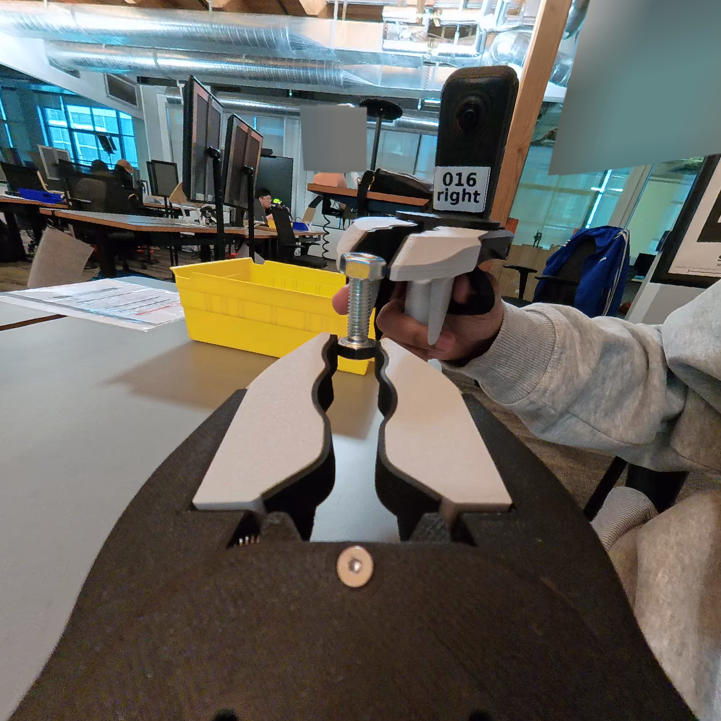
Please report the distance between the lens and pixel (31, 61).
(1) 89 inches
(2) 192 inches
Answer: 2
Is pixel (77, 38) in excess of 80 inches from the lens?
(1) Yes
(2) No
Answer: 1
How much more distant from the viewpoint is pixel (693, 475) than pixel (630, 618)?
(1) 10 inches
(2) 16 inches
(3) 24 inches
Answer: 1
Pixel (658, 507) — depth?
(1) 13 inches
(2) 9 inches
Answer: 1
